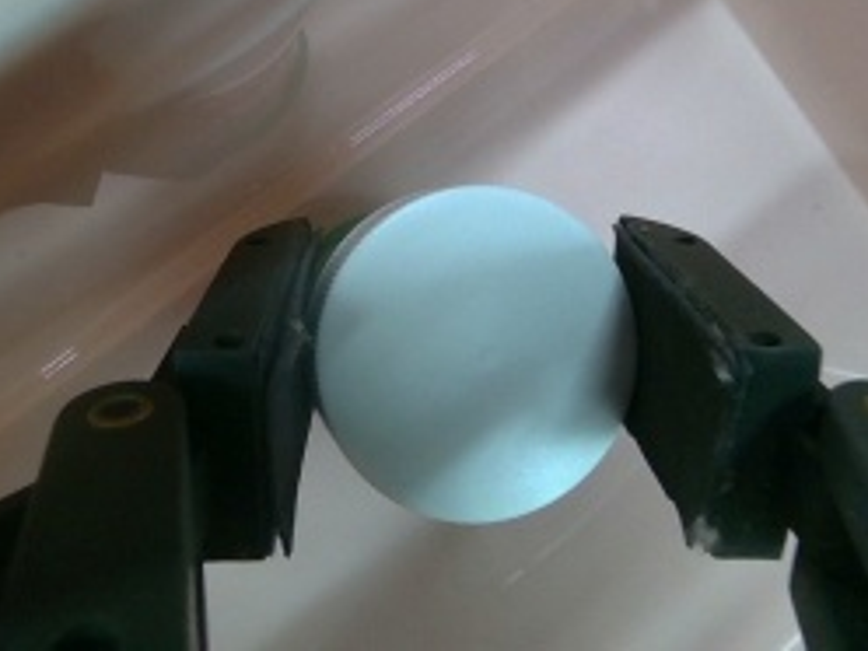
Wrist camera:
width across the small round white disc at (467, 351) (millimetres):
34
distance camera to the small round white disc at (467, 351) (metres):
0.076
